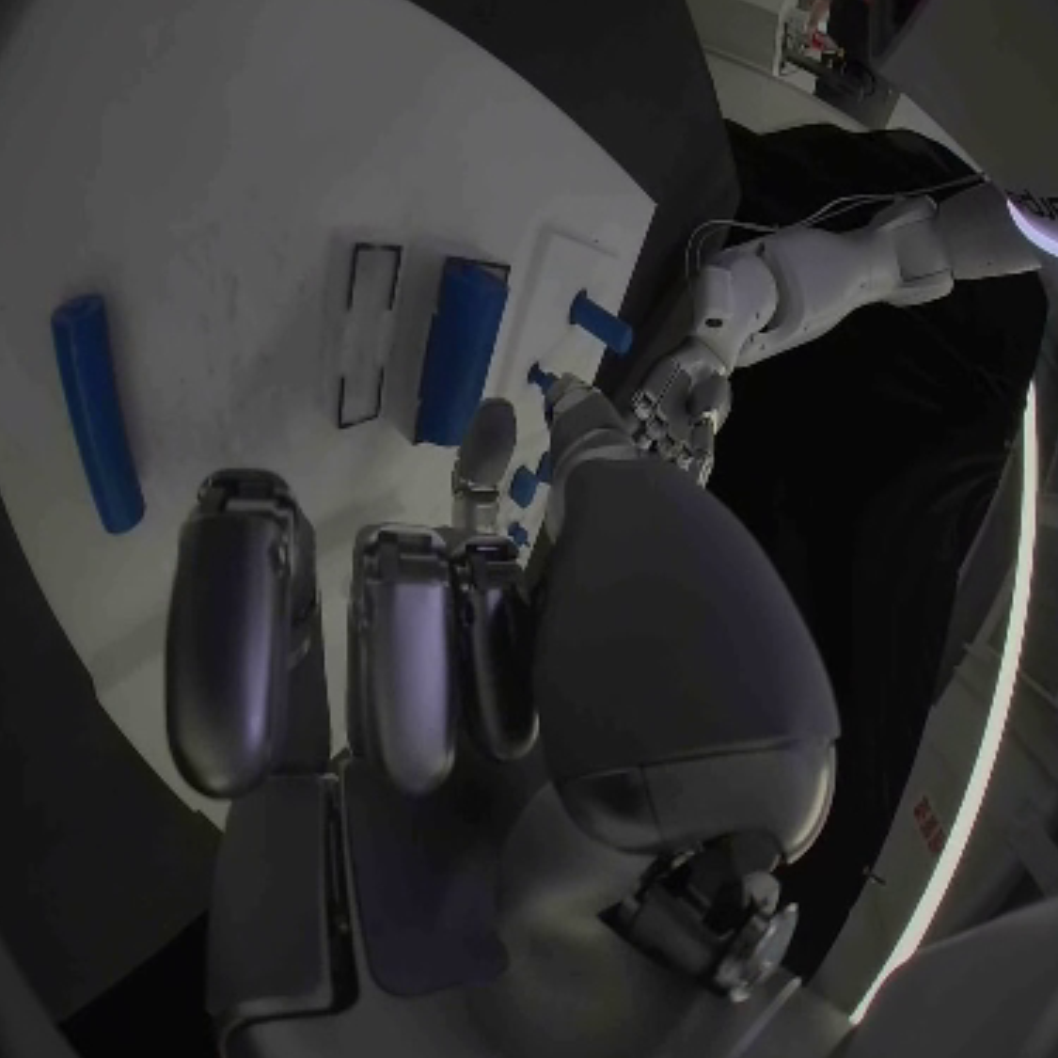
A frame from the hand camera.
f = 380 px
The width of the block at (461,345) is 0.025 m.
